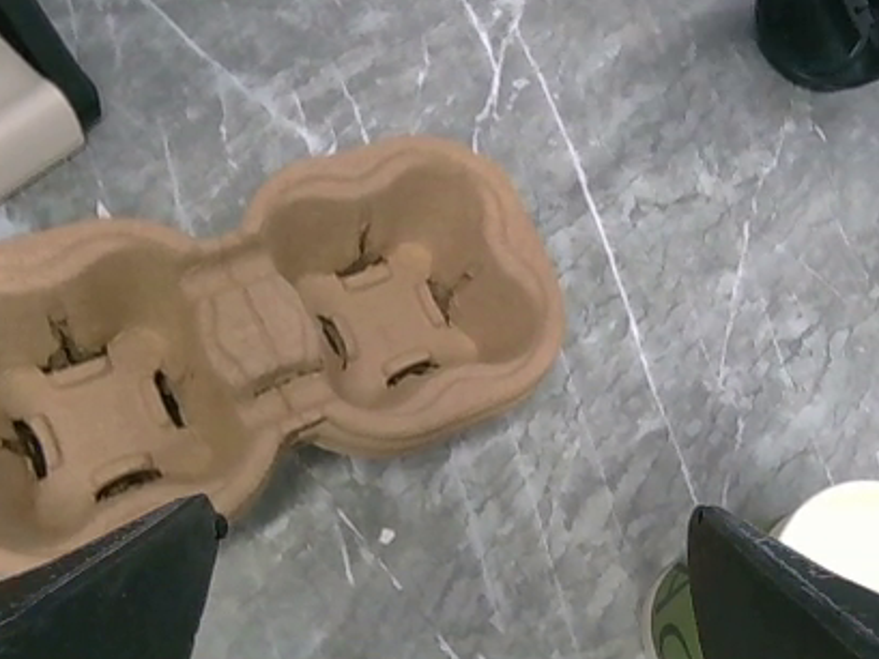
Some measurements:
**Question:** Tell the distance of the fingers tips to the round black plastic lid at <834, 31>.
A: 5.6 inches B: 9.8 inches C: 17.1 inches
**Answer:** C

